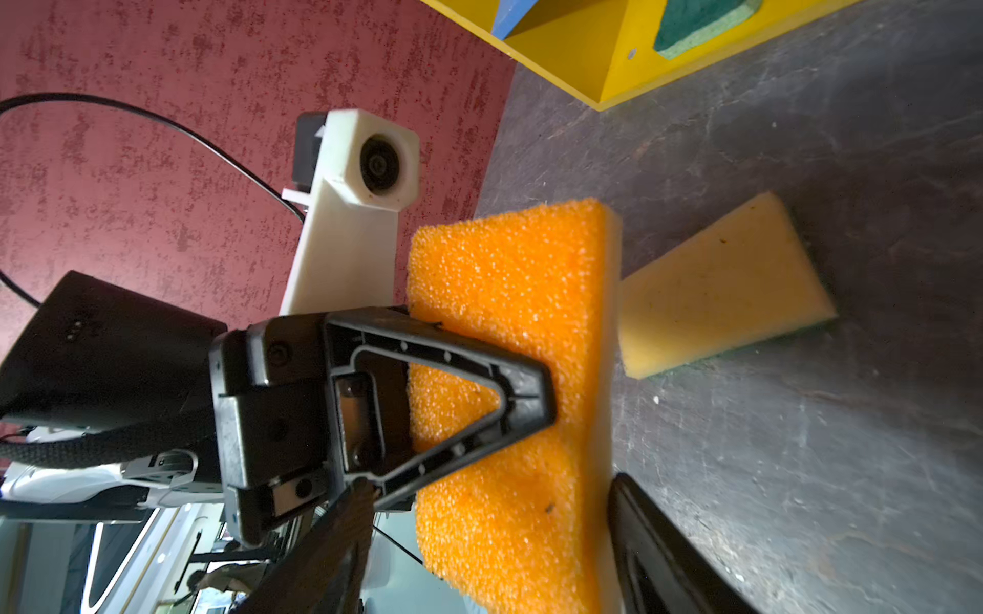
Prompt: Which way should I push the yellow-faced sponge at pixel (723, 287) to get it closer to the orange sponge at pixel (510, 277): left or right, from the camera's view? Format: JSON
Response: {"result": "left"}

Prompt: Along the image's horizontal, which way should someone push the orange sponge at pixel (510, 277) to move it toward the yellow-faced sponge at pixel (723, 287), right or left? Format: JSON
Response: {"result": "right"}

